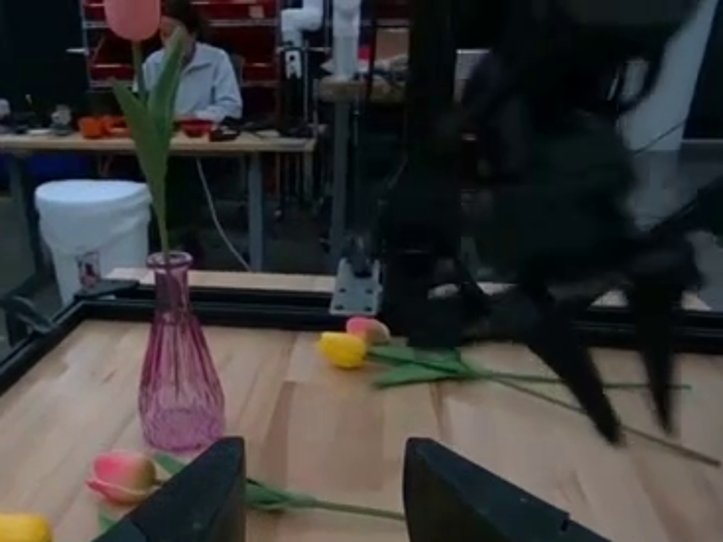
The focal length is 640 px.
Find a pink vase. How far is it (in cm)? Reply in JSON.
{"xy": [182, 393], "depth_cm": 48.5}
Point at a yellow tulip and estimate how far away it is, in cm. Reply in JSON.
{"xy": [10, 535], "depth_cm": 37.2}
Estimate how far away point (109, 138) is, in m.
2.760
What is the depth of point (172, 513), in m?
0.075
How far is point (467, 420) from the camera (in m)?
0.529
